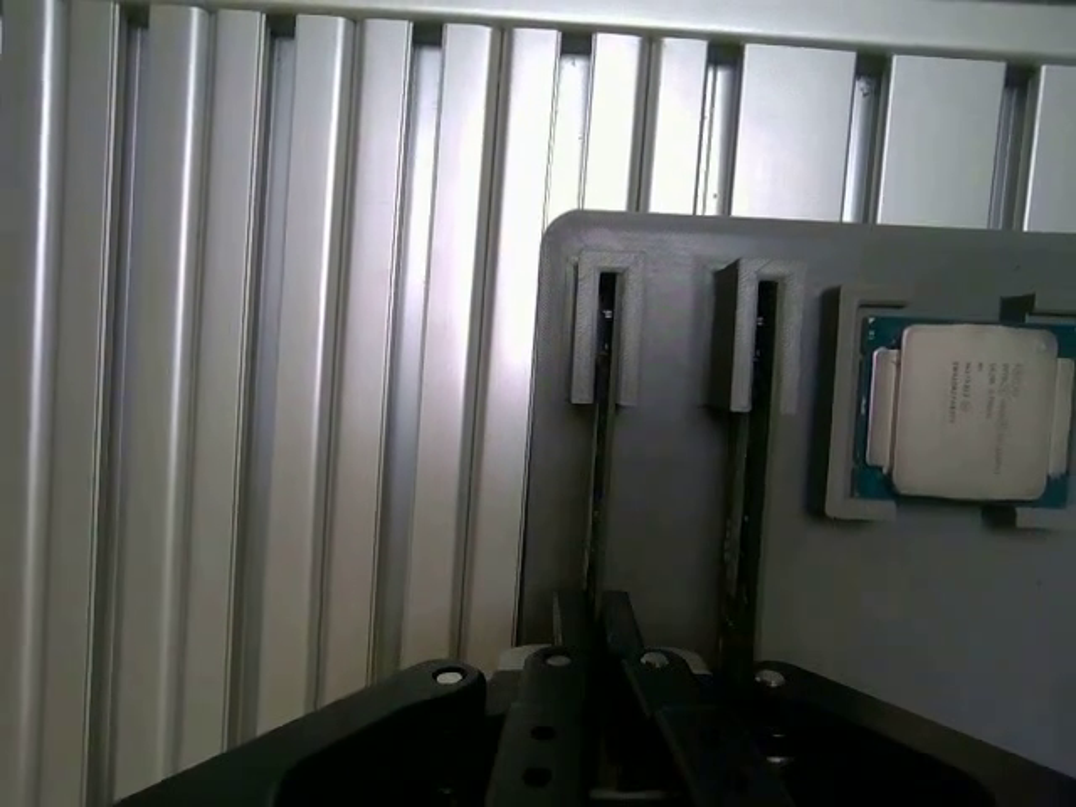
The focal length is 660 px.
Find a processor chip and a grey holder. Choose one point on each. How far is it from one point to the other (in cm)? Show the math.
Processor chip: pixel (965, 412), depth ≈ 15.9 cm
Grey holder: pixel (942, 624), depth ≈ 17.5 cm
Gap across the image ≈ 5.7 cm
Depth gap = 17.5 - 15.9 = 1.6 cm
Straight-line distance = sqrt(gap across the image^2 + depth gap^2) = sqrt(5.7^2 + 1.6^2) = 5.9 cm
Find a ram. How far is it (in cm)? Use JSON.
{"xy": [601, 454], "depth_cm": 16.9}
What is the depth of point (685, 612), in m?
0.175
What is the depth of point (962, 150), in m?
0.175
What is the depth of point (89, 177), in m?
0.181
